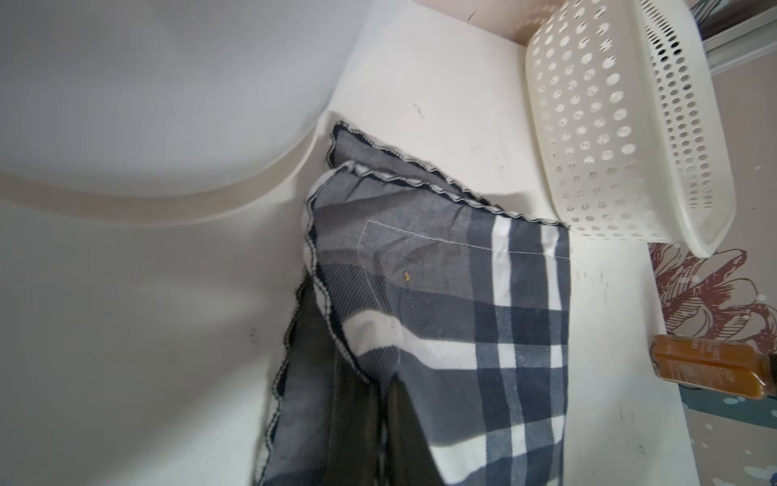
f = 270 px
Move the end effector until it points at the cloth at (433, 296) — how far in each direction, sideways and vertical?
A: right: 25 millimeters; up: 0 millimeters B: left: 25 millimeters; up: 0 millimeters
A
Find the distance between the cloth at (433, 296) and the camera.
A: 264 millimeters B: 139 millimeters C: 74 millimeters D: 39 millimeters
B
